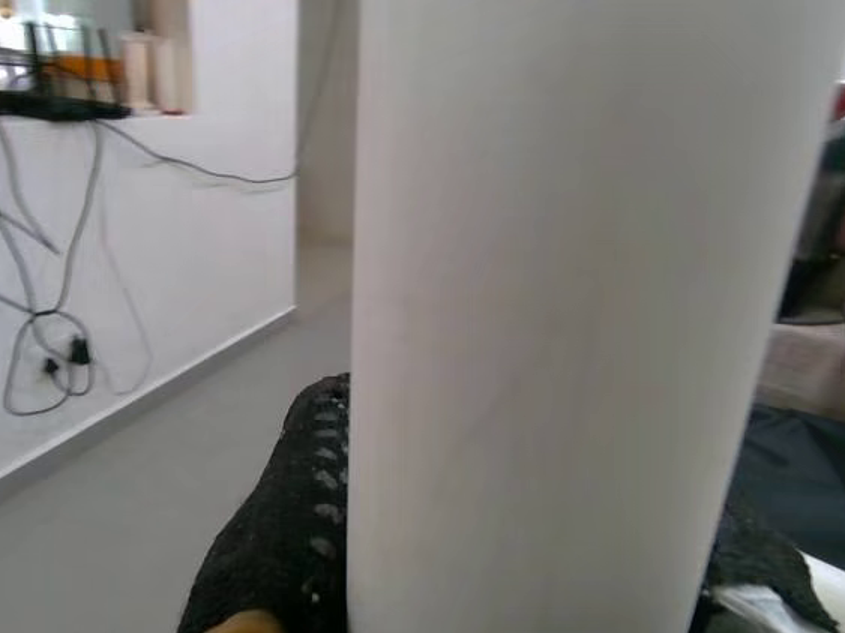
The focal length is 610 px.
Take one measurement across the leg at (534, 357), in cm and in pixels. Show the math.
Actual size ≈ 4.2 cm
Edges: (351, 353), (759, 363)
Apparent size = √((759 − 351)² + (363 − 353)²) = 408 px
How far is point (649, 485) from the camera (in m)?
0.060
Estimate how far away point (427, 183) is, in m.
0.056
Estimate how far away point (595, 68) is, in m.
0.050
